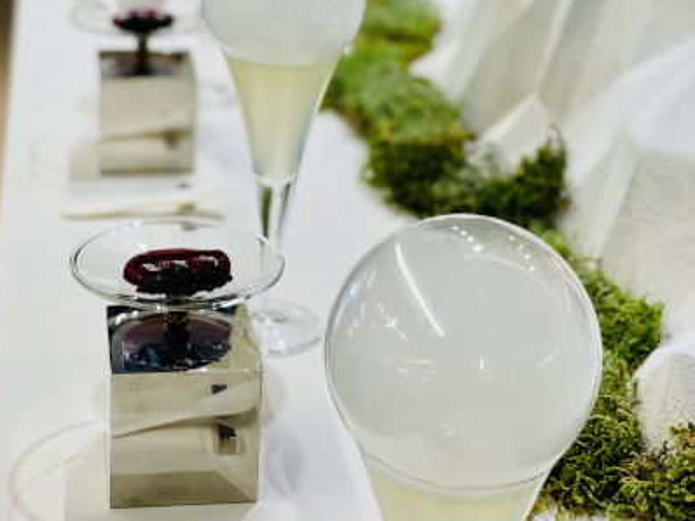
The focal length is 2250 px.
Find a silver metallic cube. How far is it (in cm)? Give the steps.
Position in the image: (185, 416)
Opposite edges: (173, 504), (198, 313)
Apparent span = sqrt((198 - 173)**2 + (504 - 313)**2) = 193 px
Actual span ~ 8.0 cm
Distance from the camera = focal length * actual span / apparent span = 2250 * 8.0 / 193 = 93.3 cm
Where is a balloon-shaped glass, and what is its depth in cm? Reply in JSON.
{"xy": [282, 62], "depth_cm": 100.8}
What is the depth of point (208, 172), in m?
1.239
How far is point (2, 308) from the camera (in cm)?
108.3
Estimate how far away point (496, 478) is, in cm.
78.6
